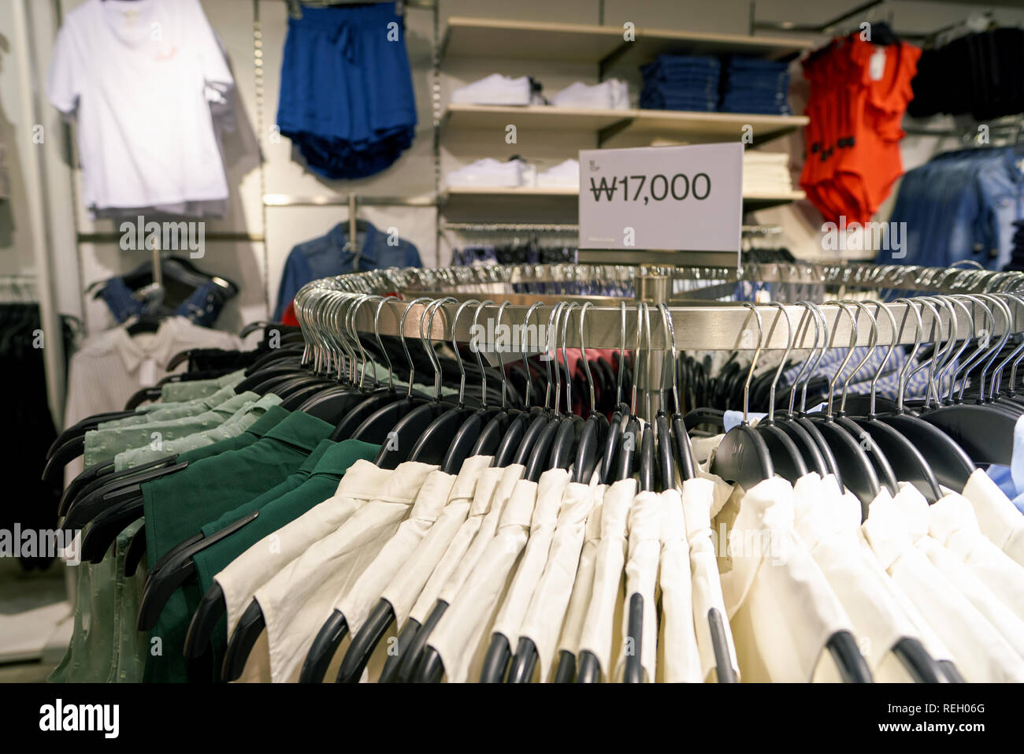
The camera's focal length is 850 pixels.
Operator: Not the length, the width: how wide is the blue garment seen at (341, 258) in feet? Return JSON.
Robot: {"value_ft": 1.5}
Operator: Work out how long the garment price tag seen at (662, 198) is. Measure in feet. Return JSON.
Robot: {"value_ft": 0.7}
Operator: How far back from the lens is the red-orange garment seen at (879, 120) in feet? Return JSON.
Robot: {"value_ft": 9.9}
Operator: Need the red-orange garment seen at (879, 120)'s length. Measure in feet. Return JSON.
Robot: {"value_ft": 2.0}
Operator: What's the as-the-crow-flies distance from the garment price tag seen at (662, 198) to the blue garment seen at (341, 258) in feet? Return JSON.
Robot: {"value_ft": 6.2}
